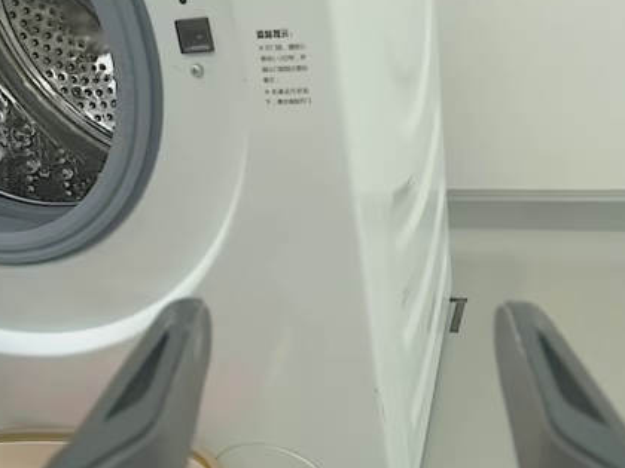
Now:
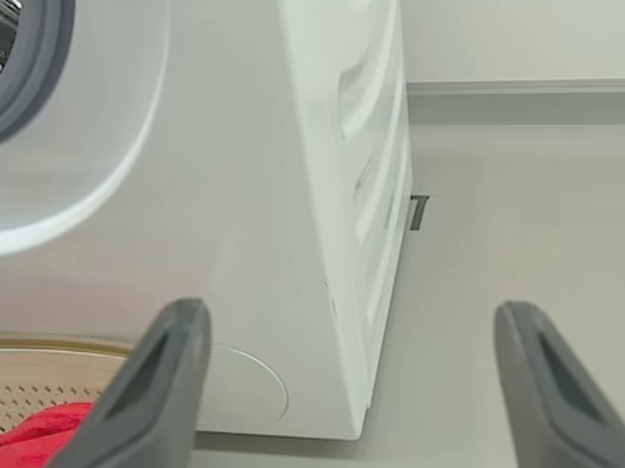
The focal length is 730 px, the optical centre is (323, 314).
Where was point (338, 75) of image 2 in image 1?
[391, 194]
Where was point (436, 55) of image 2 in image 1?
[477, 163]
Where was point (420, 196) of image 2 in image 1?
[458, 299]
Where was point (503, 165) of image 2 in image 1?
[540, 269]
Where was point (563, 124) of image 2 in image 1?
[597, 230]
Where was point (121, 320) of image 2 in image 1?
hidden
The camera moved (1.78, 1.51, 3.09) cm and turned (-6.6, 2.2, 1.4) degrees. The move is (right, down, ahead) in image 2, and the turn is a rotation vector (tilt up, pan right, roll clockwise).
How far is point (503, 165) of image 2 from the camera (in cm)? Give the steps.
Same point in image 1: (540, 269)
Lens distortion: small
Corrected for the turn = (540, 269) rotated by (6.6, -2.2, -1.4) degrees = (510, 180)
Disparity in y = 180 - 165 = 15 px
Pixels from centre = 180 - 314 = -134 px
Depth = (focal length * move down - pixels from centre * move ahead) / disparity = (730 * 1.51 - (-134) * 3.09) / 15 = (1102.3 - (-414.06)) / 15 = 1516.36 / 15 = 101.1 cm
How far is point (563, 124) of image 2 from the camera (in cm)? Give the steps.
Same point in image 1: (597, 230)
Lens distortion: small
Corrected for the turn = (597, 230) rotated by (6.6, -2.2, -1.4) degrees = (568, 139)
Disparity in y = 139 - 124 = 15 px
Pixels from centre = 139 - 314 = -175 px
Depth = (focal length * move down - pixels from centre * move ahead) / disparity = (730 * 1.51 - (-175) * 3.09) / 15 = (1102.3 - (-540.75)) / 15 = 1643.05 / 15 = 109.5 cm
